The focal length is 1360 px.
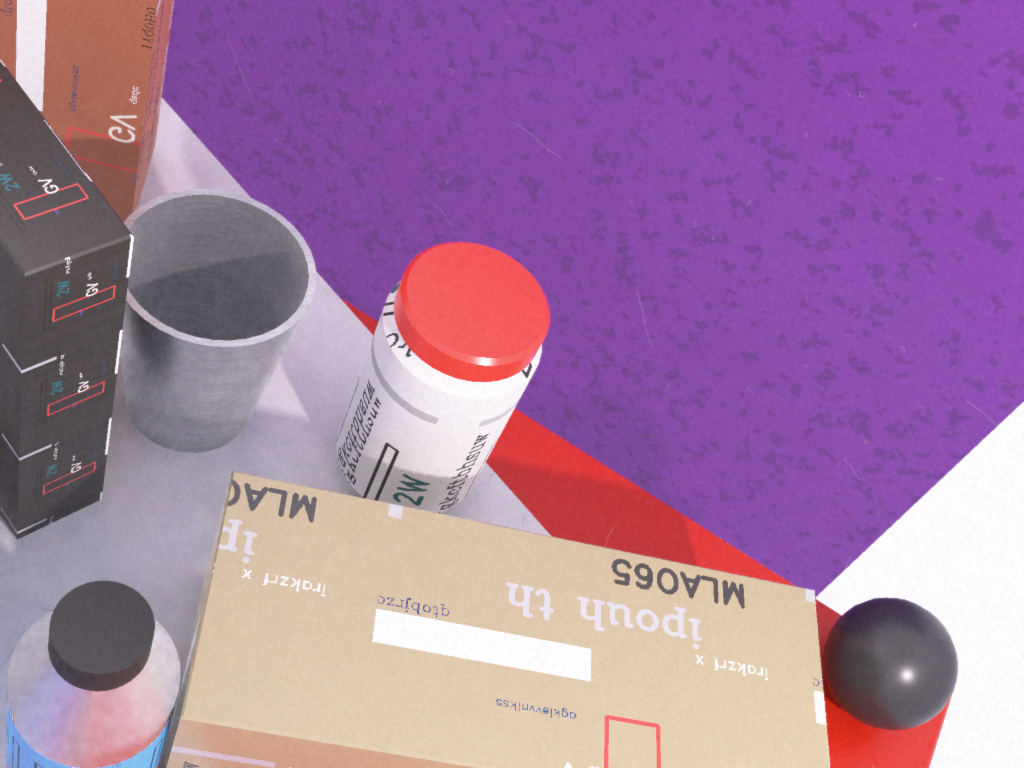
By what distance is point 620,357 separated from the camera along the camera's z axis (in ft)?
3.214

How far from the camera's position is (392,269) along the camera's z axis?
1032 millimetres

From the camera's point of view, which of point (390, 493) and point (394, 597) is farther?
point (390, 493)

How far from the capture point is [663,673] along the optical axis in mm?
492

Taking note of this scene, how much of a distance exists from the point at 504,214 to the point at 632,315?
0.371 feet

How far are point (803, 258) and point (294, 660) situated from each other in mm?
498

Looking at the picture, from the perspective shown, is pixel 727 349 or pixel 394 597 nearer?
pixel 394 597

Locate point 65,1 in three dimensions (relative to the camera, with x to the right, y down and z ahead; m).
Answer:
(-0.174, -0.149, 0.530)

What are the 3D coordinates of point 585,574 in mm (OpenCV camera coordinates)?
(27, 71, 506)

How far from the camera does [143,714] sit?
0.420 meters

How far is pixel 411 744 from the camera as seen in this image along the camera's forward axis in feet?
1.470

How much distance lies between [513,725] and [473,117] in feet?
1.715

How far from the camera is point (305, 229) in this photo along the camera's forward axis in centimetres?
104.8

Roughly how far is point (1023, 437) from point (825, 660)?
4.479 ft

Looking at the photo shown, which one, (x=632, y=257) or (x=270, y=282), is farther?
(x=632, y=257)

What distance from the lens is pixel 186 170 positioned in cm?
66.8

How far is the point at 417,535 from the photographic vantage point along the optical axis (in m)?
0.494
